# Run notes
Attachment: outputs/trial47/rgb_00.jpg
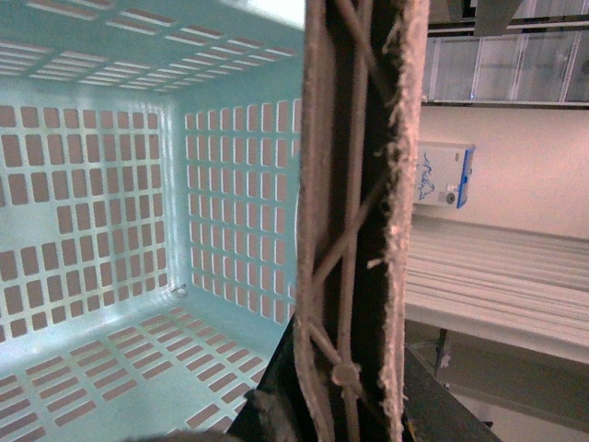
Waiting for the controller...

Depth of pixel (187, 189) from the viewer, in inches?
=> 14.3 inches
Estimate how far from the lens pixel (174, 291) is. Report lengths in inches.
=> 15.3 inches
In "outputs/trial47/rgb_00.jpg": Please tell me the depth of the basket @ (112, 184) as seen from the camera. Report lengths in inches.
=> 12.7 inches
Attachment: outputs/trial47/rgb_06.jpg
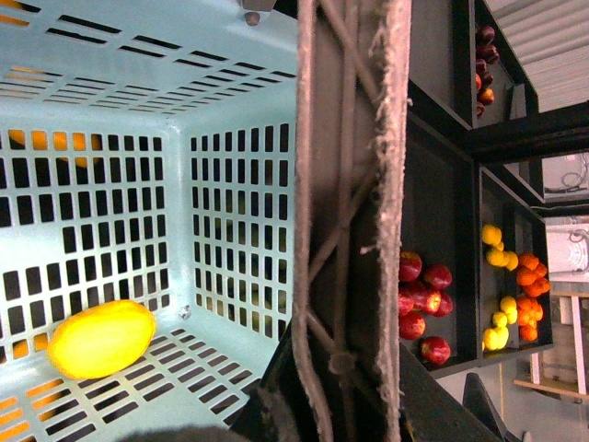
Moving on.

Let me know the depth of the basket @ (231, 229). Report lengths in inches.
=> 12.9 inches
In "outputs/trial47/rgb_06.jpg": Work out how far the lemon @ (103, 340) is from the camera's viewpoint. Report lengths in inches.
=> 11.3 inches
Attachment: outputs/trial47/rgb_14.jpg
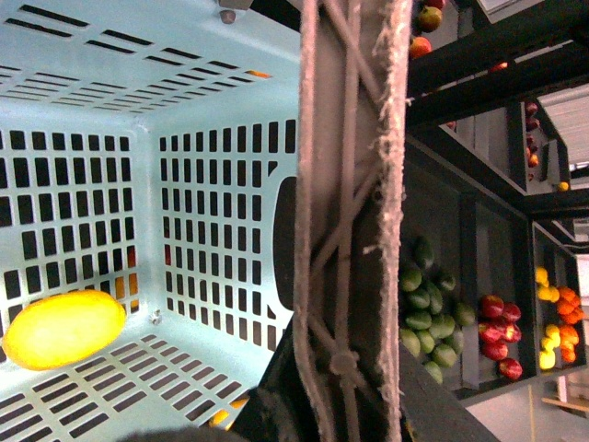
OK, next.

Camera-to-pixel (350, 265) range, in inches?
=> 2.9 inches
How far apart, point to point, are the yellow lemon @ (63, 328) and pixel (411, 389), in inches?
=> 11.1 inches
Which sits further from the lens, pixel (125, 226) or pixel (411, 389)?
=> pixel (125, 226)
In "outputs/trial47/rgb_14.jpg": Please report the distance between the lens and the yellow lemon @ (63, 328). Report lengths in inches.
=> 10.8 inches
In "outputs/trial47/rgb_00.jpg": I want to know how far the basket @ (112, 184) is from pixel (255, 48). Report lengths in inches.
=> 7.3 inches
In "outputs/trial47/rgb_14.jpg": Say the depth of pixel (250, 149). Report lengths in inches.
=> 11.5 inches
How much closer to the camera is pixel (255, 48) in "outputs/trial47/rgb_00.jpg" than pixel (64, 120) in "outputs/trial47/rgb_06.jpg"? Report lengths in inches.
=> 2.4 inches
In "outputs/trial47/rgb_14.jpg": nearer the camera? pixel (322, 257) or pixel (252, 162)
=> pixel (322, 257)
